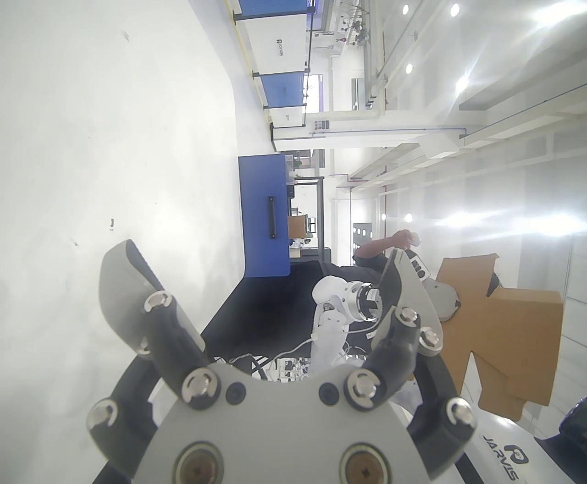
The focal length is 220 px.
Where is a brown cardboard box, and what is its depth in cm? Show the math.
Pixel: (296, 224)
Opposite edges: (296, 216), (297, 238)
Apparent span = sqrt((297 - 296)^2 + (238 - 216)^2) = 22 px
Actual span: about 8.1 cm
Depth = focal length * actual span / apparent span = 220 * 8.1 / 22 = 81.0 cm
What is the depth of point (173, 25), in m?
0.31
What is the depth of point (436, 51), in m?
4.42
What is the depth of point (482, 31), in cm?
342.4
